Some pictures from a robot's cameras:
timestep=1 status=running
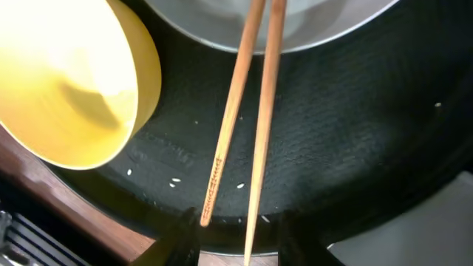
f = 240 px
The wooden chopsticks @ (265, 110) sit 6.2 inches from the camera.
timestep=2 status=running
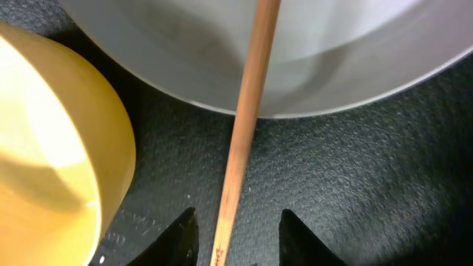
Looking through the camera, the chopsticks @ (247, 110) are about 3.3 inches away.
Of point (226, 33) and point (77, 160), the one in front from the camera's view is point (226, 33).
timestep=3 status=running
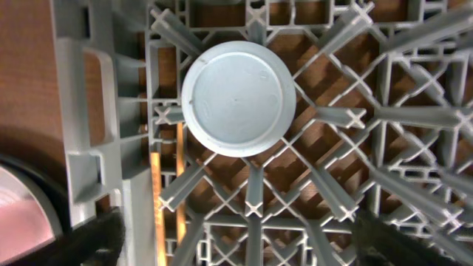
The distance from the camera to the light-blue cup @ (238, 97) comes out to 4.5 inches.
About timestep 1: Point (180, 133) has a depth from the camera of 7.2 inches.
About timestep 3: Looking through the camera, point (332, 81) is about 8.3 inches away.
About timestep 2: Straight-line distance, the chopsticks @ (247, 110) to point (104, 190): 2.2 inches.
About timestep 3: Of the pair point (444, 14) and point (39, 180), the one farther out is point (39, 180).
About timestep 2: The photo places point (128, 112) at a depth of 4.8 inches.
